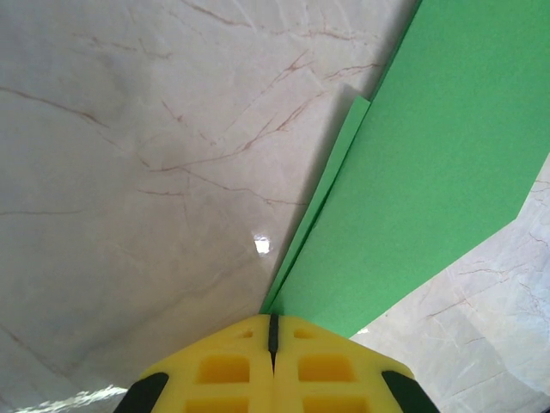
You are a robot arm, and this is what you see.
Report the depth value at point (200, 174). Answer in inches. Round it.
The depth is 3 in.
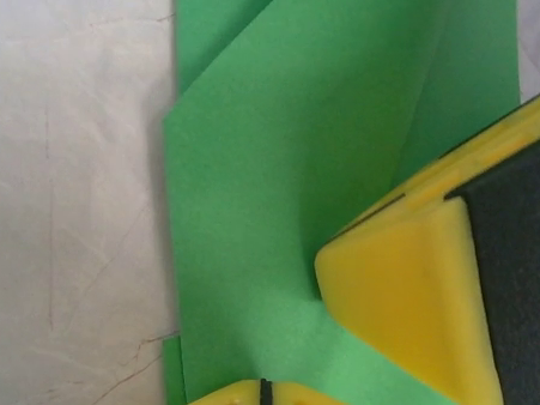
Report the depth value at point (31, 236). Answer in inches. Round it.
The depth is 3 in.
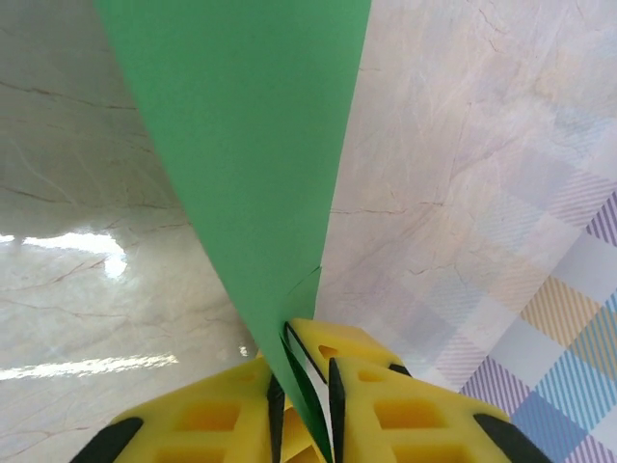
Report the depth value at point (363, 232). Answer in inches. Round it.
The depth is 7 in.
